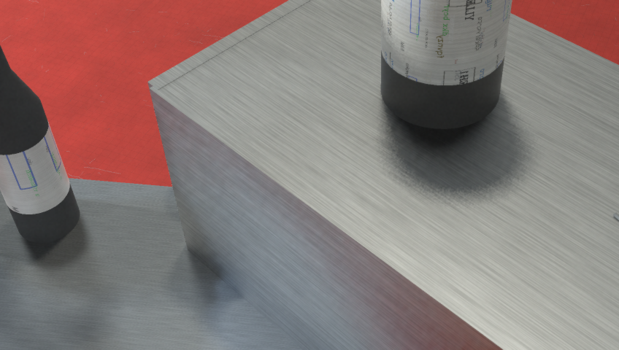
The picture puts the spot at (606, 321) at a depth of 0.50 m.
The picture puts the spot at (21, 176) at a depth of 0.77 m.
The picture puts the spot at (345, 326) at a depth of 0.64 m.
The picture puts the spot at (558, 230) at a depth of 0.55 m.
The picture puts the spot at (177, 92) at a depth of 0.67 m.
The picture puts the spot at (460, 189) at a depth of 0.58 m.
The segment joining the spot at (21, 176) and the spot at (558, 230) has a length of 0.46 m.
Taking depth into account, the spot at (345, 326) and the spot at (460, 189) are 0.14 m apart.
